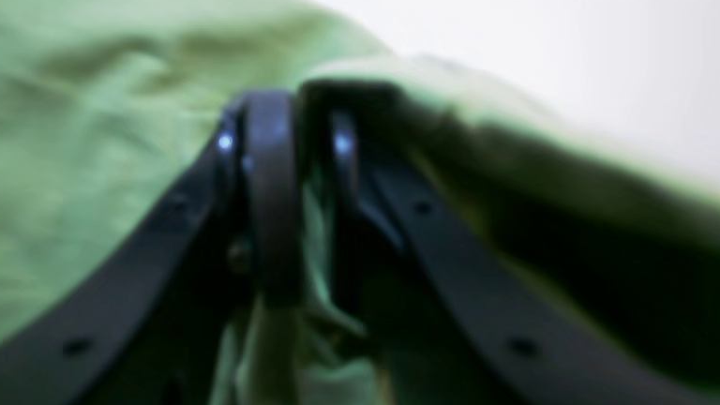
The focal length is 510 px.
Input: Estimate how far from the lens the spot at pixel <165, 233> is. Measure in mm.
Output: It's roughly 76 millimeters from the lens.
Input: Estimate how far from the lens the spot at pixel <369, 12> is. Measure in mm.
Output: It's roughly 227 millimeters from the lens.
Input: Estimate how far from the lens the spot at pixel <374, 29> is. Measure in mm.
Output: It's roughly 227 millimeters from the lens.
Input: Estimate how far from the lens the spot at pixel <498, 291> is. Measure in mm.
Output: It's roughly 70 millimeters from the lens.
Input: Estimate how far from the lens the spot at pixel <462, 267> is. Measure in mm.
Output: It's roughly 74 millimeters from the lens.
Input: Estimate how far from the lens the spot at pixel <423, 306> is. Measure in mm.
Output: It's roughly 74 millimeters from the lens.
